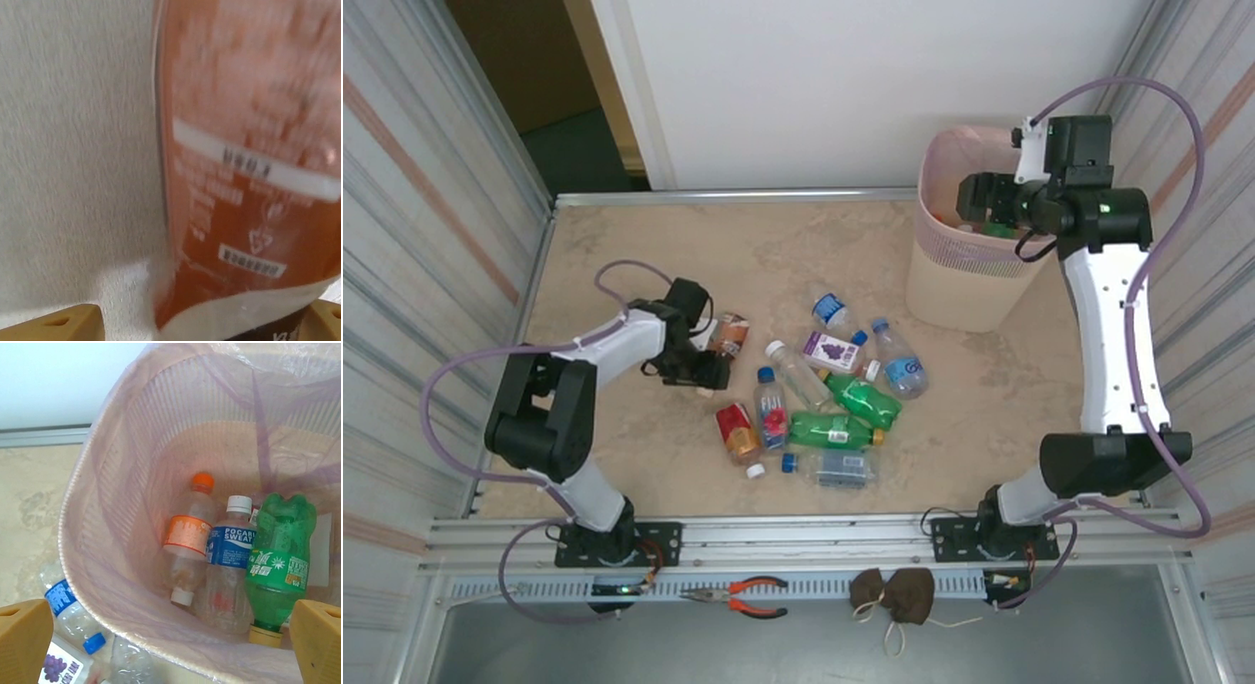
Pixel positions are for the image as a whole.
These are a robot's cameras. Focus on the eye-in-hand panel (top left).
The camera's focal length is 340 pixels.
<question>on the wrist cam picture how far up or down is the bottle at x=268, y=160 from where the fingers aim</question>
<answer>up: 2.1 inches</answer>
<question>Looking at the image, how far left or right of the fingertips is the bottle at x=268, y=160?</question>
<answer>right: 0.4 inches</answer>
